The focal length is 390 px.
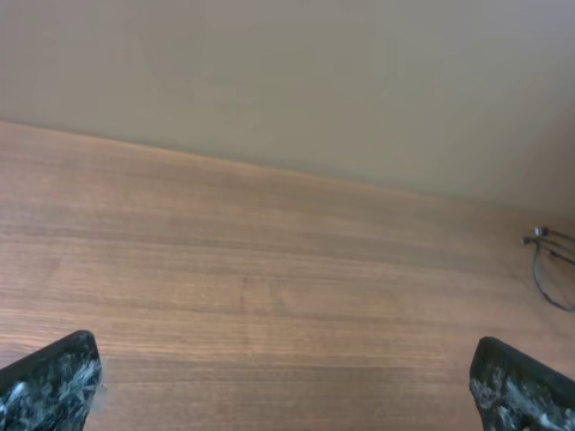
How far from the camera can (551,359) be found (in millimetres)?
403

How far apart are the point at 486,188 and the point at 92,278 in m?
0.710

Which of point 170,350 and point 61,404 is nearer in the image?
point 61,404

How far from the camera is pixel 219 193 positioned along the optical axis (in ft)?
1.713

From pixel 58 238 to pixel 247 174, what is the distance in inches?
11.50

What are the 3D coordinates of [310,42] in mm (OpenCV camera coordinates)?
(34, -251, 561)

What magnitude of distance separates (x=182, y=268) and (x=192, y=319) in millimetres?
66

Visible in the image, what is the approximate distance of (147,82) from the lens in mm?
551

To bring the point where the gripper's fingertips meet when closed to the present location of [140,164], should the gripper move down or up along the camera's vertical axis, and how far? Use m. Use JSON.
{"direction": "up", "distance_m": 0.104}

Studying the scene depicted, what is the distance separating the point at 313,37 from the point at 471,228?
0.399 metres

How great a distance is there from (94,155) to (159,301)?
0.288 metres

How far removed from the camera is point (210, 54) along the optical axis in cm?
54.7

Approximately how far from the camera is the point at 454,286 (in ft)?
1.567

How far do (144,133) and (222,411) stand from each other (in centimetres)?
45.0

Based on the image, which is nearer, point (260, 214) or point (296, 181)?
point (260, 214)

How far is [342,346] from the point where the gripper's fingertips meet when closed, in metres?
0.266

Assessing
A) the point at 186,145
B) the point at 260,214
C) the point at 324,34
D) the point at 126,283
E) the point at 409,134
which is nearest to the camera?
the point at 126,283

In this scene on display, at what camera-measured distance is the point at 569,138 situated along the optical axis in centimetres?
72.7

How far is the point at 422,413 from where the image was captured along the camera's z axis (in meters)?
0.303

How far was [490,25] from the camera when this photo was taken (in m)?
0.592

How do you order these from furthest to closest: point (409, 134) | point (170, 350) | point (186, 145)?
1. point (409, 134)
2. point (186, 145)
3. point (170, 350)

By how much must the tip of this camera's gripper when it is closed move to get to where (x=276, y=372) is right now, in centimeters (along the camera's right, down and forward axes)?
(-0.9, 8.8, 20.5)

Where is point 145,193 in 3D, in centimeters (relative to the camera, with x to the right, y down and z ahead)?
(-17.3, -2.7, 47.4)

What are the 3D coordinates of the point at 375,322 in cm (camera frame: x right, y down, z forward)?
(8.7, 10.6, 38.2)

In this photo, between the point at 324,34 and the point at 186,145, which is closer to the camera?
the point at 324,34

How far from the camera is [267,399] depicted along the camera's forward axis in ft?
0.916

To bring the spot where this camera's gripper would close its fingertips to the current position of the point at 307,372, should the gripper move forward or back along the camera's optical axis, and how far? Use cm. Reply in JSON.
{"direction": "forward", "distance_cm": 21.3}
